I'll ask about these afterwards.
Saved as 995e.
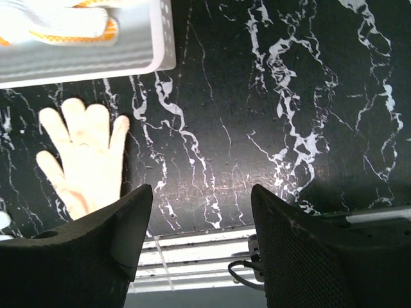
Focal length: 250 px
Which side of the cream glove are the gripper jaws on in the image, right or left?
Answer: Right.
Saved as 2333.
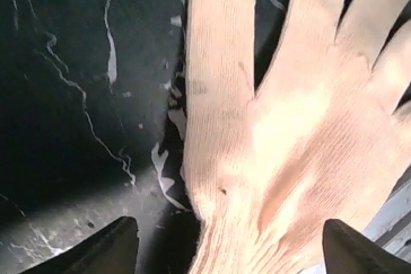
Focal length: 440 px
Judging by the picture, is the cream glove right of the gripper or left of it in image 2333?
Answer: Right.
